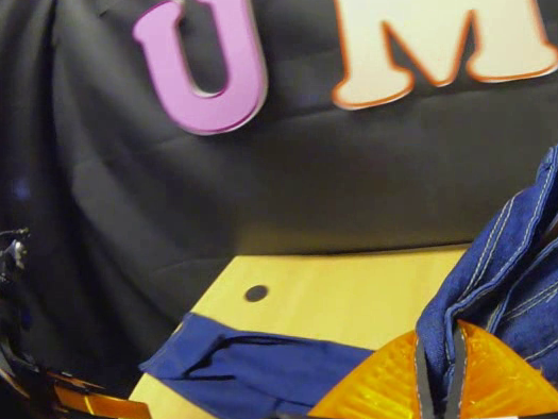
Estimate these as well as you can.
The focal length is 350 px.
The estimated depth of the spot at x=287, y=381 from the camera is 374 mm.
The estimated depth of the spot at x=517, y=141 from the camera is 370 mm.
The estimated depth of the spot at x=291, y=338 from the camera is 428 mm.
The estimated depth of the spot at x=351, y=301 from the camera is 497 mm.
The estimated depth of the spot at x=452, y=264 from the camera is 479 mm.
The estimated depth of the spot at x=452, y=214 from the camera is 484 mm.
